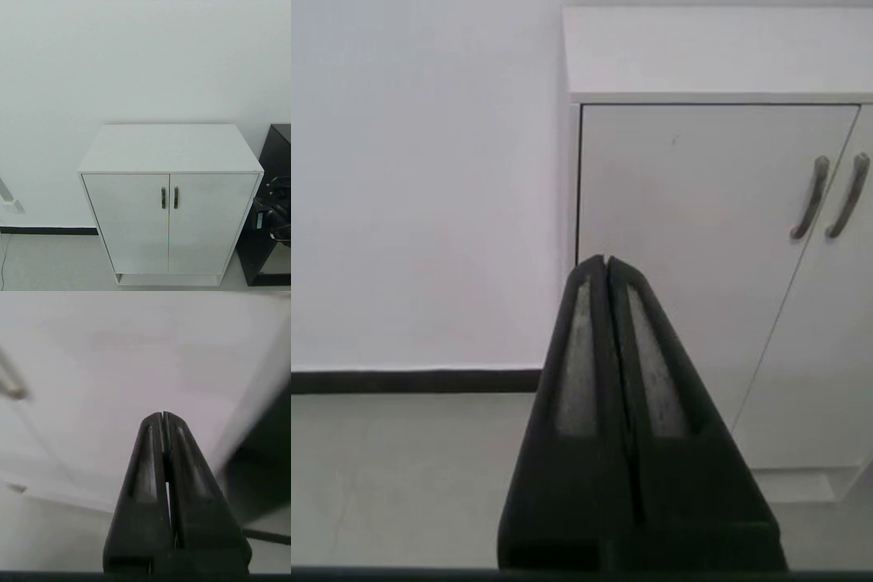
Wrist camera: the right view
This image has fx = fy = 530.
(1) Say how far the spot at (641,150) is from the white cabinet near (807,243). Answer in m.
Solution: Roughly 0.209 meters in a straight line.
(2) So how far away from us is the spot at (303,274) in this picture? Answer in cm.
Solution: 85.4 centimeters, roughly.
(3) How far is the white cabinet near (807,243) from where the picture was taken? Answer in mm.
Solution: Looks like 538 millimeters.
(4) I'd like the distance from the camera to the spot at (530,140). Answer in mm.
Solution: Its depth is about 722 millimeters.
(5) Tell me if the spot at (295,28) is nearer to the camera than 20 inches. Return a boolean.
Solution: False
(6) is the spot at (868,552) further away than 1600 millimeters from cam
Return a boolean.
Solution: False
